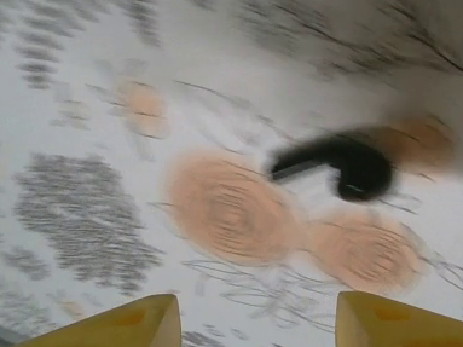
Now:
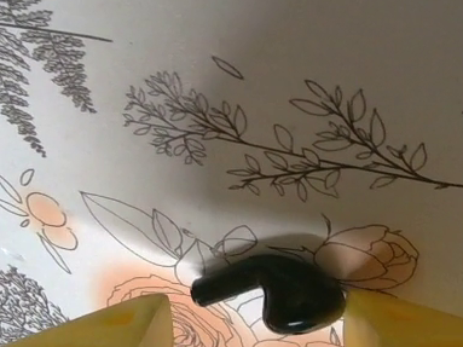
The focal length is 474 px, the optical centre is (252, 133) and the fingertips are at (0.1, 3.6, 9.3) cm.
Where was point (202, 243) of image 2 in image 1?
[279, 131]
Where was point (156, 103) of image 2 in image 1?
[266, 3]
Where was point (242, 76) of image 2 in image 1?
out of view
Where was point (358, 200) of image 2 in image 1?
[414, 91]
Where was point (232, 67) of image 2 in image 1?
out of view
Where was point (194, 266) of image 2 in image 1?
[267, 153]
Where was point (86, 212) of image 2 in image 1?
[180, 102]
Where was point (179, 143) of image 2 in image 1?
[277, 38]
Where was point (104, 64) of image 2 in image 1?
out of view
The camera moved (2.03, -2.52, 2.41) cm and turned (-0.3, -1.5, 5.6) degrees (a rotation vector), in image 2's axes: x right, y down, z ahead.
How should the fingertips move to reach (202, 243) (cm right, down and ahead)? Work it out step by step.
Match in image 1: (279, 131)
Lens distortion: small
Without the rotation = (279, 131) rotated by (0.3, 1.5, -5.6) degrees = (291, 125)
Parallax in y = 125 - 243 = -118 px
Pixels from centre = 125 - 133 = -8 px
Depth = (focal length * move down - pixels from centre * move ahead) / parallax = (474 * (-2.52) - (-8) * 2.41) / (-118) = (-1194.48 - (-19.28)) / (-118) = -1175.2 / (-118) = 10.0 cm
Right of the camera = (x - centre x) * depth / focal length = (202 - 252) * 10.0 / 474 = -1.1 cm
Down from the camera = (y - centre y) * depth / focal length = (243 - 133) * 10.0 / 474 = 2.3 cm
Offset = (right, down, depth) - fingertips = (-1.1, 2.3, 10.0) - (0.1, 3.6, 9.3) = (-1.2, -1.3, 0.7) cm
Between the fingers? maybe
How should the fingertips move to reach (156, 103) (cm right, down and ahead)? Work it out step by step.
Match in image 1: (266, 3)
Lens distortion: small
Without the rotation = (266, 3) rotated by (0.3, 1.5, -5.6) degrees = (266, -1)
Parallax in x = 266 - 156 = 110 px
Pixels from centre = 266 - 252 = 14 px
Depth = (focal length * move right - pixels from centre * move ahead) / parallax = (474 * 2.03 - 14 * 2.41) / 110 = (962.22 - 33.74) / 110 = 928.48 / 110 = 8.4 cm
Right of the camera = (x - centre x) * depth / focal length = (156 - 252) * 8.4 / 474 = -1.7 cm
Down from the camera = (y - centre y) * depth / focal length = (103 - 133) * 8.4 / 474 = -0.5 cm
Offset = (right, down, depth) - fingertips = (-1.7, -0.5, 8.4) - (0.1, 3.6, 9.3) = (-1.8, -4.1, -0.9) cm
Between the fingers? no
